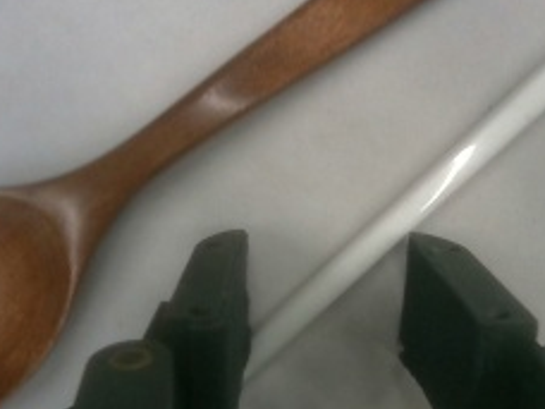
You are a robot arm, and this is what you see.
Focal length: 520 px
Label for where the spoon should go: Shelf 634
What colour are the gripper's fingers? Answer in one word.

Black

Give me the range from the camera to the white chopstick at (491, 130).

10.9 cm

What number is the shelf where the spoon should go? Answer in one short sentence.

The spoon should go on shelf 634.

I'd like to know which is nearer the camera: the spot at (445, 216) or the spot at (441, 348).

the spot at (441, 348)

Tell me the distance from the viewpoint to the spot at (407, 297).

8.9 cm

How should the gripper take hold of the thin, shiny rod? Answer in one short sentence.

Close the fingers gently across its narrow width so it doesn't slip or roll.

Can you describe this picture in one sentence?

A brown wooden spoon and a glossy white rod lie on a pale surface, with two dark gripper fingers reaching in from the bottom edge.

